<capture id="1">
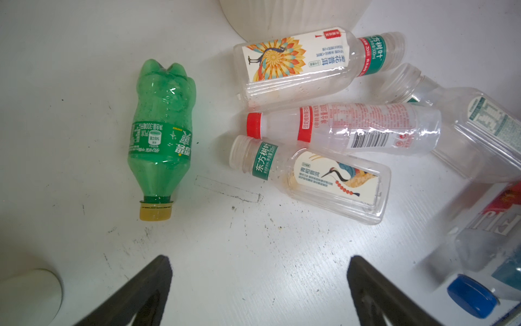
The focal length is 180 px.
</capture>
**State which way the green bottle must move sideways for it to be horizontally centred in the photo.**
right

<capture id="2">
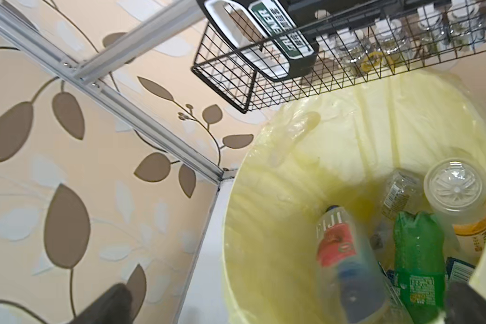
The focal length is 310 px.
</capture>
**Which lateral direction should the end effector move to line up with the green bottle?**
right

